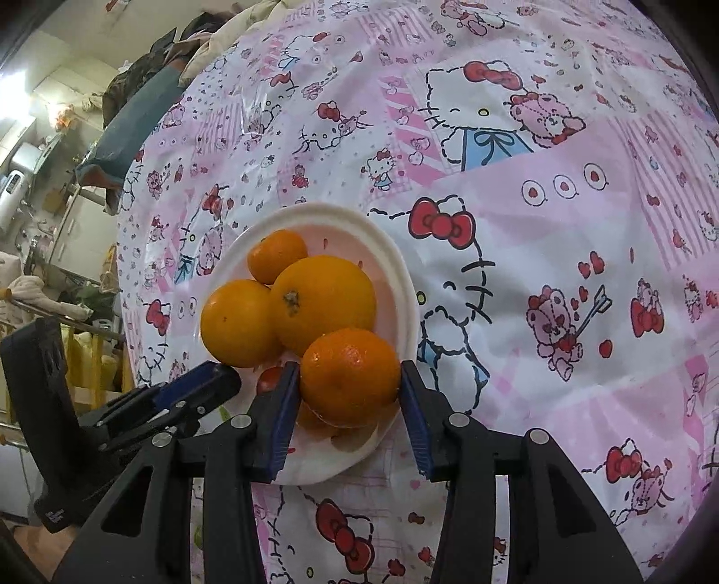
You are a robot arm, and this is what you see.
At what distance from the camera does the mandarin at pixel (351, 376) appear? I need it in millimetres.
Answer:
102
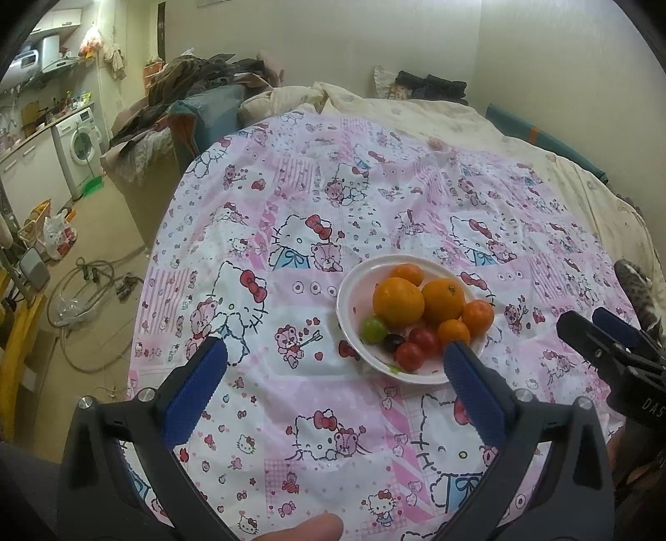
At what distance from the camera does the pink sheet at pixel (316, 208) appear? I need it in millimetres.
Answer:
456
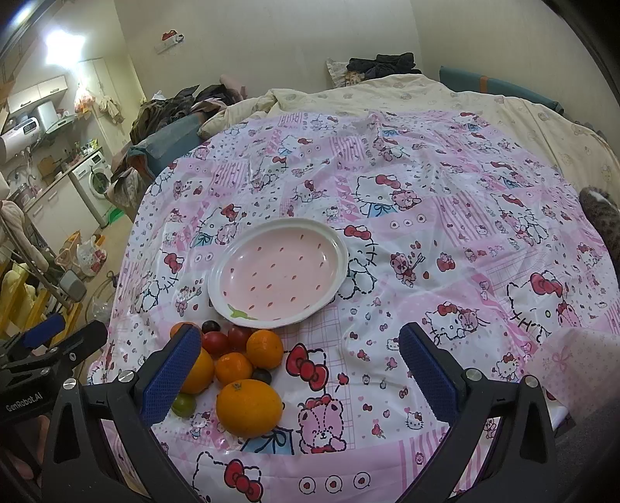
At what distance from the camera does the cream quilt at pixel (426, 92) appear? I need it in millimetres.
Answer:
835
